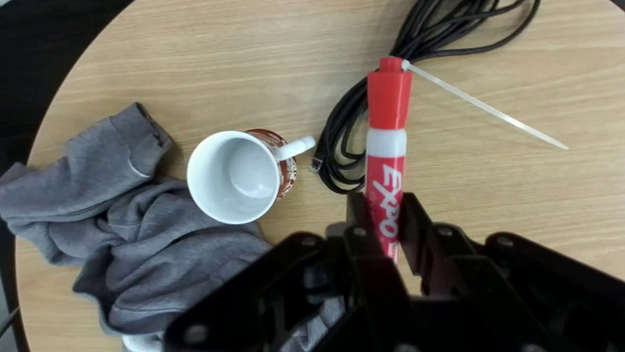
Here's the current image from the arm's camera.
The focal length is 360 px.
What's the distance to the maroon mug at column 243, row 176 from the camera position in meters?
0.426 m
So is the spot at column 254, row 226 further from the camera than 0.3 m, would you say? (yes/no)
yes
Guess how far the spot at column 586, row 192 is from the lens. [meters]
0.389 m
